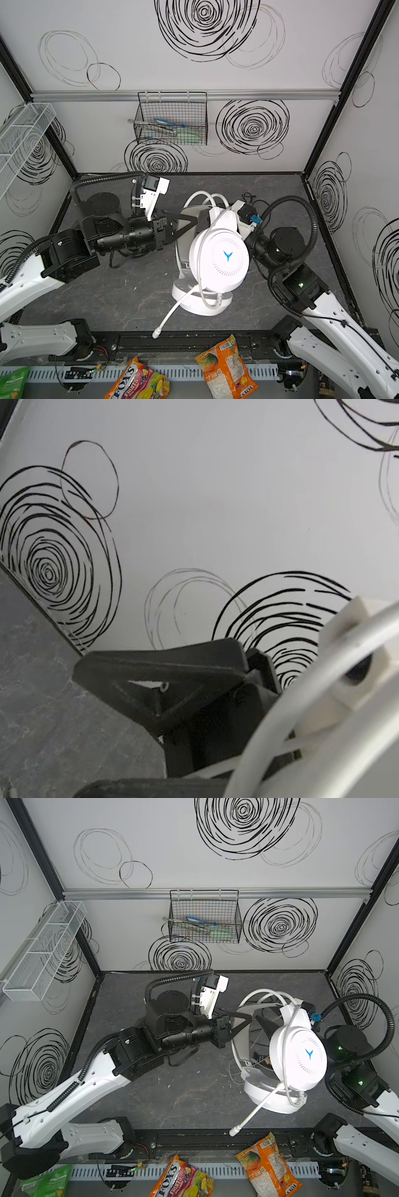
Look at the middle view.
Query: Need depth of the spot at (33, 613) from the camera.
Result: The spot at (33, 613) lies at roughly 75.2 cm from the camera.
Query: quick check: the spot at (278, 639) or the spot at (105, 626) closer to cam?
Result: Of the spot at (105, 626) and the spot at (278, 639), the one nearer the lens is the spot at (278, 639).
Query: What's the depth to the spot at (25, 695)?
Result: The distance between the lens and the spot at (25, 695) is 62.0 cm.
Query: Calculate the distance from the spot at (25, 695) to the spot at (33, 613).
Result: Going straight from the spot at (25, 695) to the spot at (33, 613) covers 17.5 cm.
Query: I need the depth offset of the spot at (214, 629) relative to the spot at (342, 477), please.
Result: The depth of the spot at (214, 629) exceeds that of the spot at (342, 477) by 11.9 cm.
Query: Need depth of the spot at (77, 581) from the camera.
Result: The estimated depth of the spot at (77, 581) from the camera is 80.4 cm.
